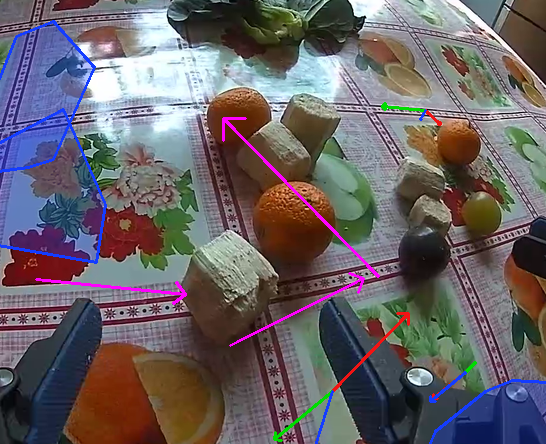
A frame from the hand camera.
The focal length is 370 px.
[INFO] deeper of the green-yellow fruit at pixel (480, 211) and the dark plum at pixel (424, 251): The green-yellow fruit
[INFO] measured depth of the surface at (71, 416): 0.108 m
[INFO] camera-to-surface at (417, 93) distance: 0.298 m
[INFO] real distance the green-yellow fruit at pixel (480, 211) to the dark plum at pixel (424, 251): 0.067 m
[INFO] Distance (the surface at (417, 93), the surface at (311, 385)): 0.265 m
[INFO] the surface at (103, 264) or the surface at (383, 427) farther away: The surface at (103, 264)
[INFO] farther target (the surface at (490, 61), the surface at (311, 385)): The surface at (490, 61)
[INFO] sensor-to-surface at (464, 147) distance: 0.235 m
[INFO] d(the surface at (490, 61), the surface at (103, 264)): 0.487 m
